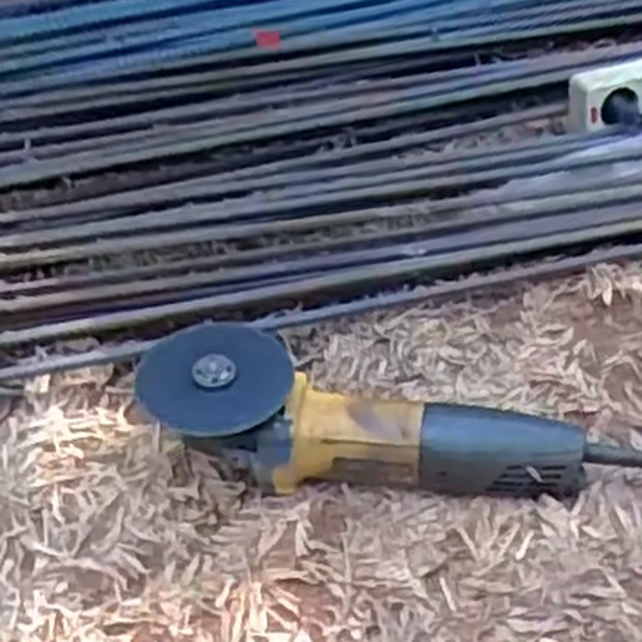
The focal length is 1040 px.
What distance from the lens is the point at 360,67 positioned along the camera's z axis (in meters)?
1.054

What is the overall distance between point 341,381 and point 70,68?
44.6 centimetres

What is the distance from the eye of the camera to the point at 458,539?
2.201ft

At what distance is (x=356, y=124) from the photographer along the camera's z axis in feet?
3.258

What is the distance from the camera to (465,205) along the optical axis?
862mm

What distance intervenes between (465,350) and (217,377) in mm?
221

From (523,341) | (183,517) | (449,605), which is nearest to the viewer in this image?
(449,605)

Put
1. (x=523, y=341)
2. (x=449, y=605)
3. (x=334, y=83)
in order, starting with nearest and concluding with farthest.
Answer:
(x=449, y=605)
(x=523, y=341)
(x=334, y=83)

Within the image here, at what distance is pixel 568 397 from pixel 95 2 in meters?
0.658

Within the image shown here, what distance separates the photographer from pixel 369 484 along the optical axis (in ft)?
2.325

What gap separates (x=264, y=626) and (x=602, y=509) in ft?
0.777

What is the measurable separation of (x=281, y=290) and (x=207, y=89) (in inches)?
11.22

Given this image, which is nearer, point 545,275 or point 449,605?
point 449,605

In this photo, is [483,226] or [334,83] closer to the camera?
[483,226]

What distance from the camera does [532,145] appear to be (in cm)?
95.1

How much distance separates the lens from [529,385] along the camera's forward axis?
771mm

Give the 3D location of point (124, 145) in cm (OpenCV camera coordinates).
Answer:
(-17.8, -15.8, 97.3)

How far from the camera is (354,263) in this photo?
2.767ft

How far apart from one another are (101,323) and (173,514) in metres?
0.179

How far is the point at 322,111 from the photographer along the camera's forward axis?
1.001m

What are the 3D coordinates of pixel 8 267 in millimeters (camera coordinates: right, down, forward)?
(-242, -40, 824)

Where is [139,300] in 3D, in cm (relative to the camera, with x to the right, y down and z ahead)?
(-14.1, -1.5, 82.3)
